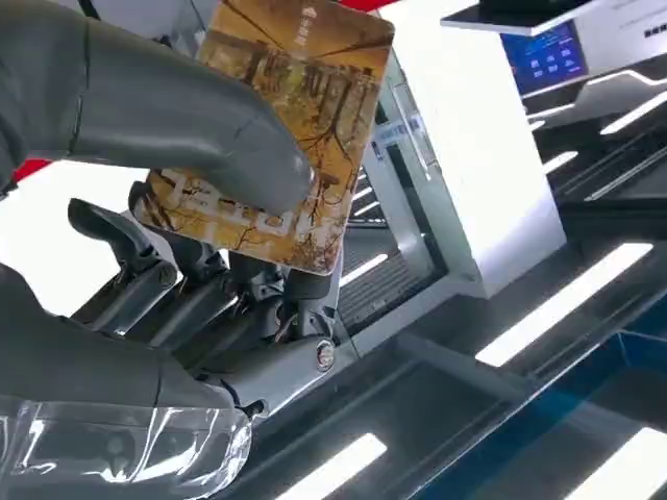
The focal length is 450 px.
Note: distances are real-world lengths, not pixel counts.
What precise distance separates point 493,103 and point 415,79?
720mm

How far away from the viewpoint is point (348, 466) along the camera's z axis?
2112mm

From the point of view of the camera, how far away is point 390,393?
2.926m

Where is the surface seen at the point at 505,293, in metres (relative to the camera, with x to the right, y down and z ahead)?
(1.336, 0.338, 3.604)

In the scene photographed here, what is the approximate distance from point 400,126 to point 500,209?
1.001 metres

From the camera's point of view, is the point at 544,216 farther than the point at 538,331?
Yes

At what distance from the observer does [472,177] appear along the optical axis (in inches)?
133.95

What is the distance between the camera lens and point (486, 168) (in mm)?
3455

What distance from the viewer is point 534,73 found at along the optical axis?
311.89 inches

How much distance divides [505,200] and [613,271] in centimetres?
91.5

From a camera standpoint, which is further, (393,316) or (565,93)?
(565,93)

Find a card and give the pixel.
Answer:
[336,122]

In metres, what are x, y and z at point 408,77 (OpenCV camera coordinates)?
(0.499, -1.170, 3.098)

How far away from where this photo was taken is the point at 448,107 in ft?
10.730

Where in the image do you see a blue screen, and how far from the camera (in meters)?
[541, 53], 7.686 meters

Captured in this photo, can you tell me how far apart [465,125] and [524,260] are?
120.1 cm

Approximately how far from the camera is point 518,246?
3663 millimetres

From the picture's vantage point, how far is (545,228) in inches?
149.27

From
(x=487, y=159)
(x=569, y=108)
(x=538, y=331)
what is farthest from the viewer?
(x=569, y=108)
